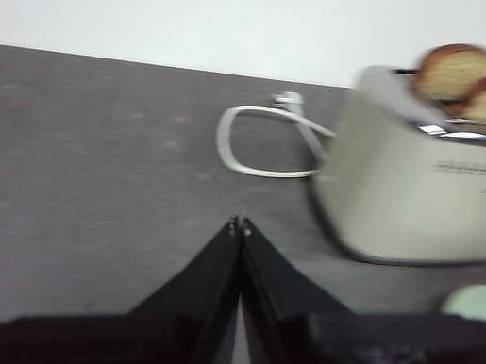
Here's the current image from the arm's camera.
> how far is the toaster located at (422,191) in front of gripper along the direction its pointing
Around 25.3 centimetres.
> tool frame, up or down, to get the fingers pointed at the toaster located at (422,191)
Down.
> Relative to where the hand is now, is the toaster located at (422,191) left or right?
Right.
